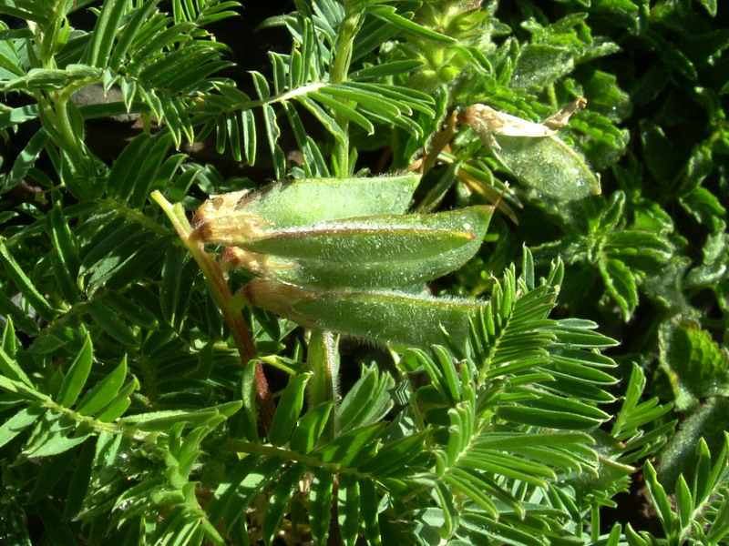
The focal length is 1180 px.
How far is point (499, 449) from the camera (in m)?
0.122
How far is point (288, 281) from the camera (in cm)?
13.2
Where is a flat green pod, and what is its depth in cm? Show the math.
Position in the image: (368, 248)
Endpoints: (231, 263), (483, 237)
Apparent size = sqrt((483 - 231)^2 + (263 - 237)^2) = 253 px
Physical size: about 2.7 cm
Distance = focal length * physical size / apparent size = 1180 * 2.7 / 253 = 12.6 cm
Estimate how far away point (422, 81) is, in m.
0.166
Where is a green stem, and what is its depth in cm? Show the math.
Position in the image: (220, 298)
Endpoints: (159, 191), (270, 422)
Apparent size = sqrt((270 - 159)^2 + (422 - 191)^2) = 256 px
Physical size: about 2.9 cm
Distance = focal length * physical size / apparent size = 1180 * 2.9 / 256 = 13.4 cm
